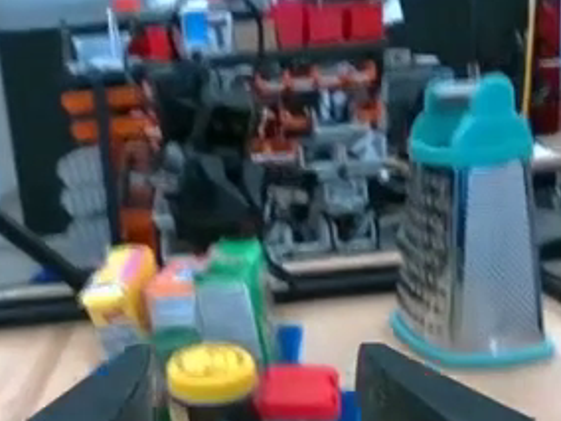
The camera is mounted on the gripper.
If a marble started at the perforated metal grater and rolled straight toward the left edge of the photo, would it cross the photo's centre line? Yes.
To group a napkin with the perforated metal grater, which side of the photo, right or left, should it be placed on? Right.
